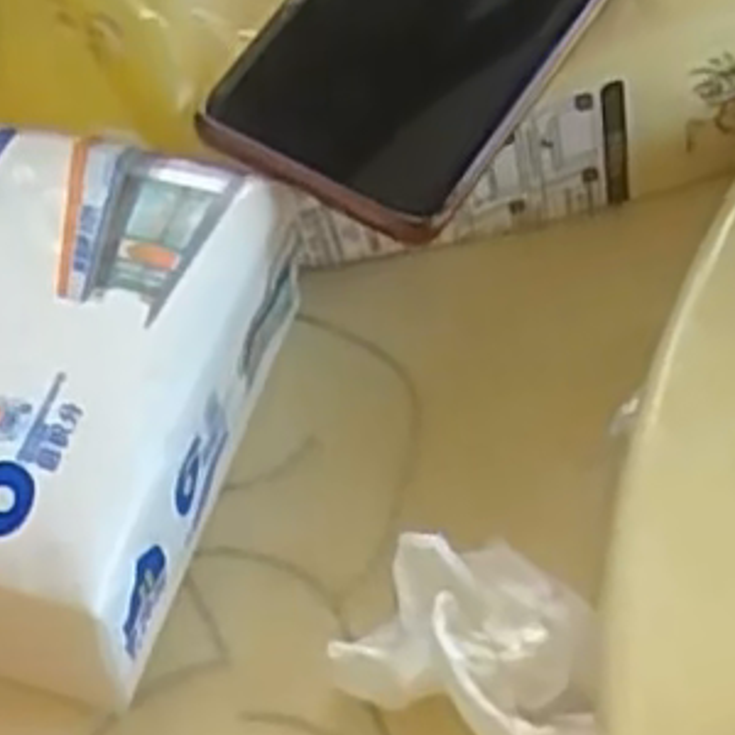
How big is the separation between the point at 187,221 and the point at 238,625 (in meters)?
0.100

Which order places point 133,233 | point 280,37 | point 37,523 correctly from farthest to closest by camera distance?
point 280,37 → point 133,233 → point 37,523

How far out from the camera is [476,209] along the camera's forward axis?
40.9cm

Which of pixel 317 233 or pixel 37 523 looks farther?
pixel 317 233

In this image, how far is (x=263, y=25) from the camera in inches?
15.35

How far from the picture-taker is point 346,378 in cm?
39.7

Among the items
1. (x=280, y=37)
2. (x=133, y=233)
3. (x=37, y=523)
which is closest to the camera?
(x=37, y=523)

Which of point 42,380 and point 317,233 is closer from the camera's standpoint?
point 42,380

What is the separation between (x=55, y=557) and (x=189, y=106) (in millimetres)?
136

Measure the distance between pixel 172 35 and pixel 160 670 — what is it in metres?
0.163

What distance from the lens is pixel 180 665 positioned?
0.348 meters

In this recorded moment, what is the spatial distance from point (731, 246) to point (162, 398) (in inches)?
6.09

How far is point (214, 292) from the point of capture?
0.345 meters

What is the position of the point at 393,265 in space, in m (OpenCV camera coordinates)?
(0.007, -0.029, 0.416)

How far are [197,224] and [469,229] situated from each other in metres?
0.095

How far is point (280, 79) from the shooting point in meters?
0.383

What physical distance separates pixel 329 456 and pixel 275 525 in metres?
0.024

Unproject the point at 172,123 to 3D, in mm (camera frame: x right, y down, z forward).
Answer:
(-51, -64, 375)

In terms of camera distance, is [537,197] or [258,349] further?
[537,197]

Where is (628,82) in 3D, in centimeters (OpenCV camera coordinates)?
(7.0, -7.7, 39.1)

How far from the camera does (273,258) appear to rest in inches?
14.37

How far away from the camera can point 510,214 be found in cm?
41.8

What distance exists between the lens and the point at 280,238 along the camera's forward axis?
14.50 inches
